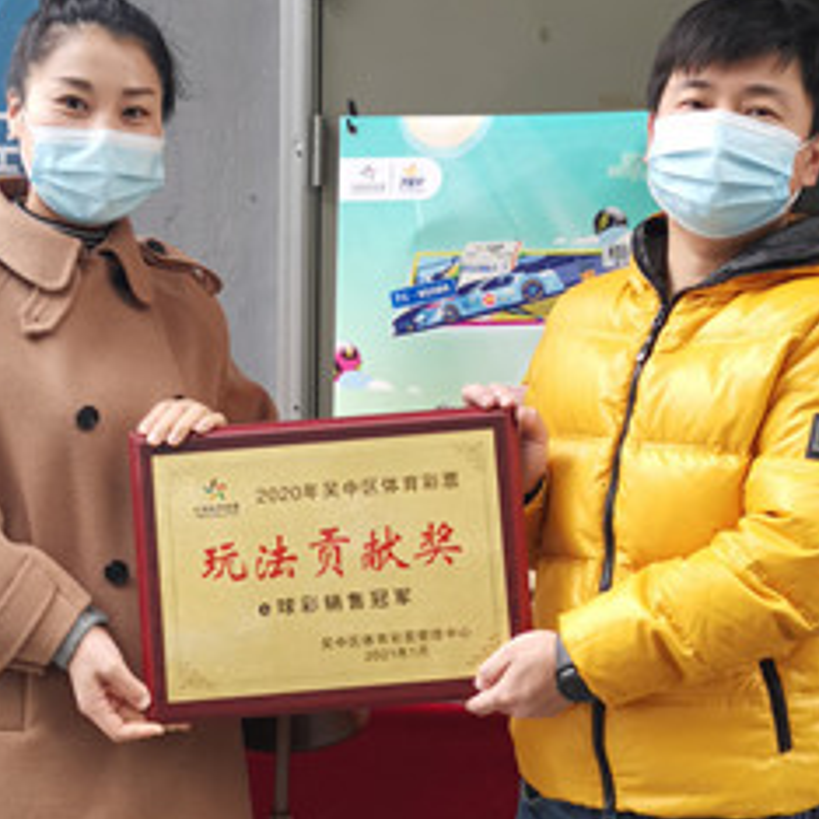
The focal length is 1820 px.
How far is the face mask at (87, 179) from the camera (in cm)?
187.0
